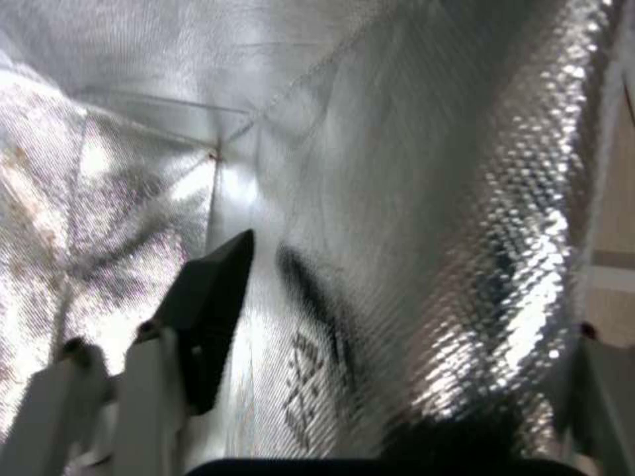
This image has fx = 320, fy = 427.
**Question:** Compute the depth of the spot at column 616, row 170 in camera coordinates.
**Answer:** 67.7 cm

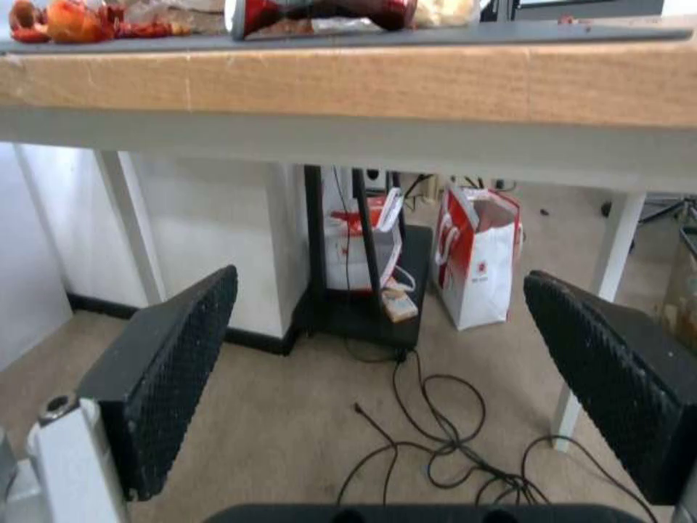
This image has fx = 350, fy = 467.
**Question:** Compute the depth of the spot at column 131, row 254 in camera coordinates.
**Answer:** 107.0 cm

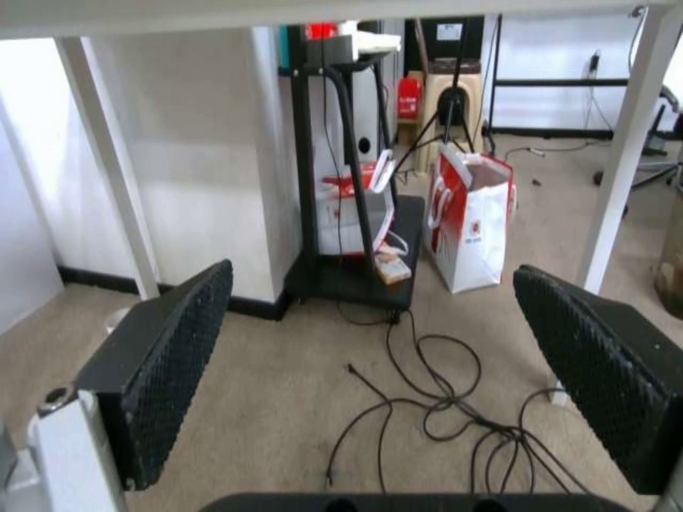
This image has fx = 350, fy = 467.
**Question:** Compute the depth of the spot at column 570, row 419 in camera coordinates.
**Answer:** 80.7 cm

